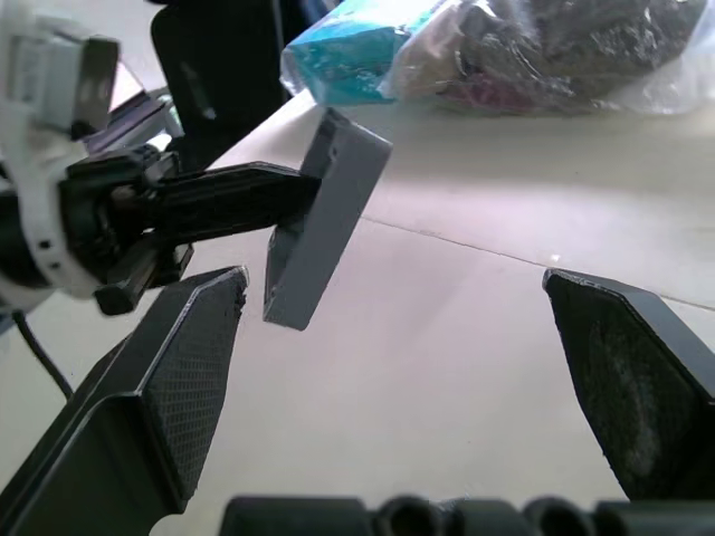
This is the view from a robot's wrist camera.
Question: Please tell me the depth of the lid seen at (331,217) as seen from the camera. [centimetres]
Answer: 17.7

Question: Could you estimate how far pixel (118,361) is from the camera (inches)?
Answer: 2.5

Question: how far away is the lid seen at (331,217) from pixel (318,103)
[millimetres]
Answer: 498

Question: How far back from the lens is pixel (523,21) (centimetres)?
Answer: 35.5

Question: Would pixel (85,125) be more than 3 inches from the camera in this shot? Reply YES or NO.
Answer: YES

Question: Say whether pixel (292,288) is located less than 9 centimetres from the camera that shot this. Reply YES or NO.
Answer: NO

